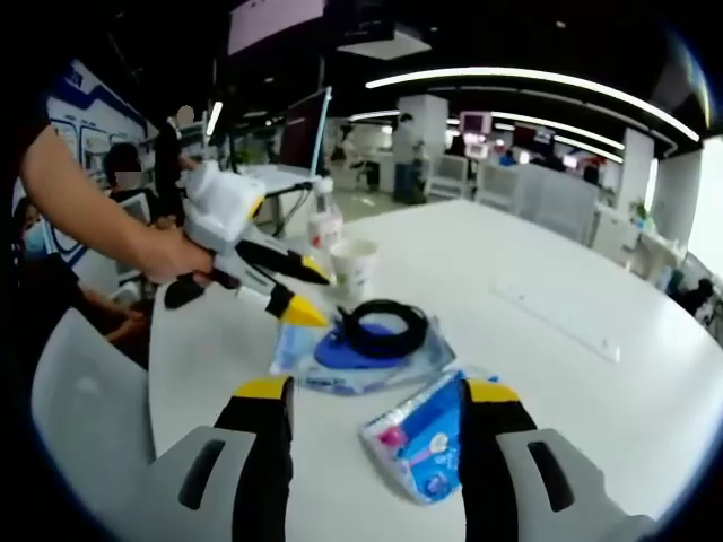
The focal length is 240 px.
Prompt: What is the depth value of the spot at [321, 141] in centimetres? Roughly is fine. Don't use digits.
Response: Fifty-one centimetres

Prompt: How far is it from the spot at [321, 141] over to the spot at [558, 373] in centimetres? Roughly is fine. Don't use digits.
Response: Sixty-six centimetres

Prompt: Would you say the spot at [558, 373] or the spot at [445, 192] is farther from the camera?
Response: The spot at [445, 192]

Prompt: Is the spot at [354, 164] set back farther from the camera than the spot at [469, 155]? Write 1 for yes and 0 for no.
Response: 1

Prompt: So how far away from us is the spot at [407, 95] in this picture in centimetres? Roughly is fine. Don't use digits.
Response: Four hundred thirty-six centimetres

